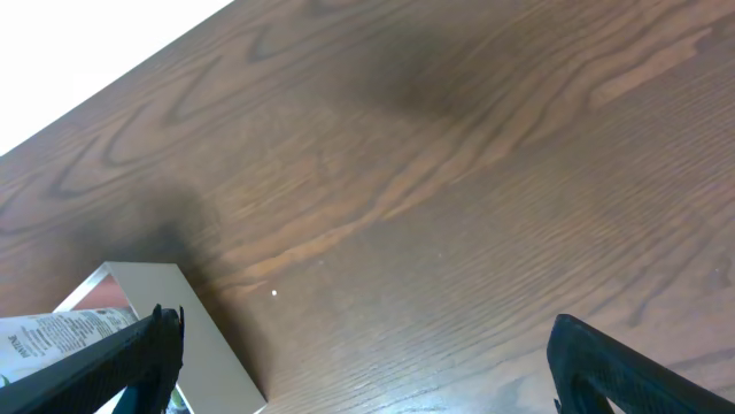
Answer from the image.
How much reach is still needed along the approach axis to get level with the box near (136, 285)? 21.6 cm
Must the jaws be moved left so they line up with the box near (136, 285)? yes
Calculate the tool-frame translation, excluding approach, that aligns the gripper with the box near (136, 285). 21.9 cm to the left; 14.5 cm down
